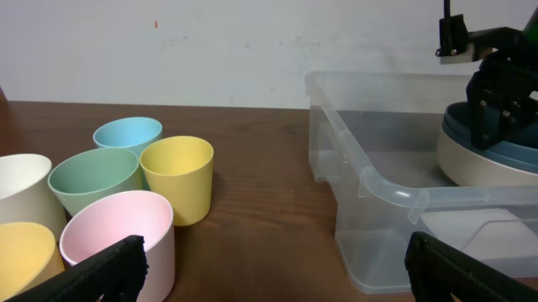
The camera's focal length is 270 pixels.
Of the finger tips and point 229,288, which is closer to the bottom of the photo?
Point 229,288
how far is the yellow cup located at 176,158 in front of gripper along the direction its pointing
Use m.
0.223 m
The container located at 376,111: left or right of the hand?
Right
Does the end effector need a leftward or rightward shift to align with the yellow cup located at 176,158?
Left
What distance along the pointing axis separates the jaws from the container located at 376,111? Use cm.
32.6 cm
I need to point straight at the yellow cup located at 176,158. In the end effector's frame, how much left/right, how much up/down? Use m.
0.114 m to the left and 0.082 m down
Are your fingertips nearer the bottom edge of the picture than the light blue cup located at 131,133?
Yes
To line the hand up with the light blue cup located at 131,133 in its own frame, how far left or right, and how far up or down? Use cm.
18.4 cm to the left and 6.5 cm down
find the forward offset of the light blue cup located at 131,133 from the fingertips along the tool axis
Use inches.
10.3 in
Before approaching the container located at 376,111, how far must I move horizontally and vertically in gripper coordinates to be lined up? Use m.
0.159 m to the right and 0.055 m down
